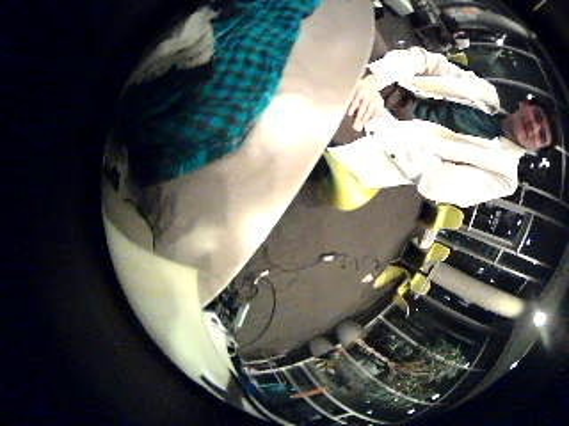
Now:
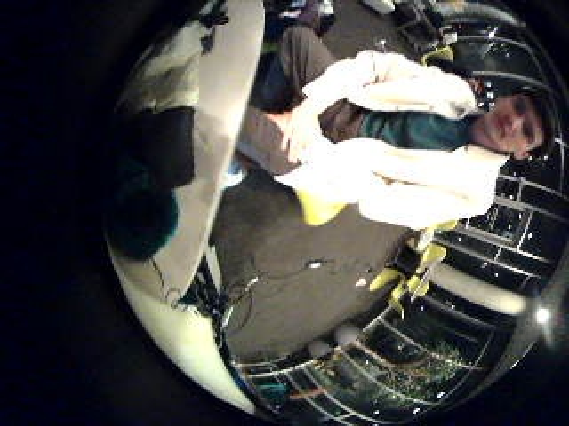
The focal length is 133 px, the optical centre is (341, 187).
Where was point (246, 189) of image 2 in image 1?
hidden
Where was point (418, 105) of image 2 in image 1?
[460, 99]
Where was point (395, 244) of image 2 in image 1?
[401, 241]
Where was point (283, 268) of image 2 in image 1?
[296, 261]
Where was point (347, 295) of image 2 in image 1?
[353, 291]
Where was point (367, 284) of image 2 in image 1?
[372, 281]
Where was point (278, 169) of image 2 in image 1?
[340, 138]
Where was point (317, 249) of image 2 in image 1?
[331, 242]
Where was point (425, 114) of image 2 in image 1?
[468, 107]
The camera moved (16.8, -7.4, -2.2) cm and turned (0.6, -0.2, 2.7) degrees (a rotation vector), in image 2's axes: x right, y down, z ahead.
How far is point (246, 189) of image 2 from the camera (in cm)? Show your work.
In image 1: hidden, so can't triangulate
Depth ≈ 76.5 cm
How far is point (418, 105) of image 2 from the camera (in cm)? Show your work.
In image 1: (460, 99)
Lens distortion: too large to triangulate
Depth ≈ 31.6 cm
